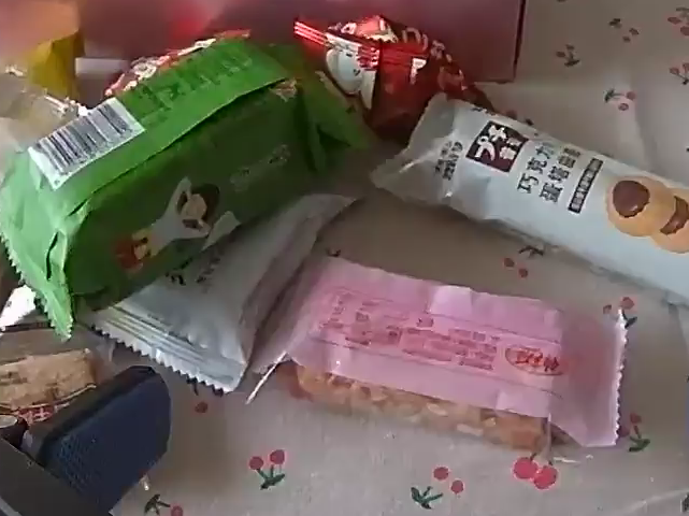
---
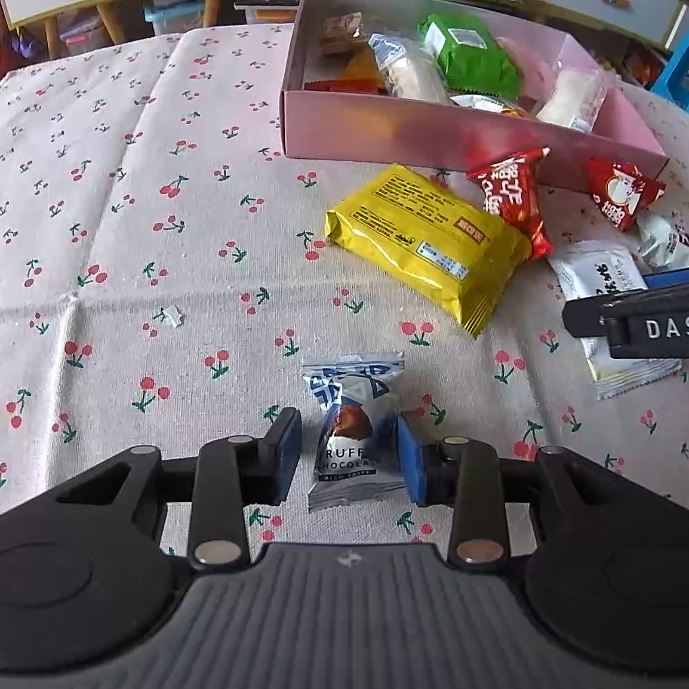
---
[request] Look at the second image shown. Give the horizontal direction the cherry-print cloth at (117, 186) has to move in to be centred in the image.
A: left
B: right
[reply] B
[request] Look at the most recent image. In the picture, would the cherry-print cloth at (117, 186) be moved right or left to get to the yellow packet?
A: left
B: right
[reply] B
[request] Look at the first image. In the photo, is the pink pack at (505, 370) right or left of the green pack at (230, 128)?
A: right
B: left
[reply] A
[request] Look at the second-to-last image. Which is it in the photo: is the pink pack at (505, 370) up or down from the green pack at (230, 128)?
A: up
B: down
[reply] B
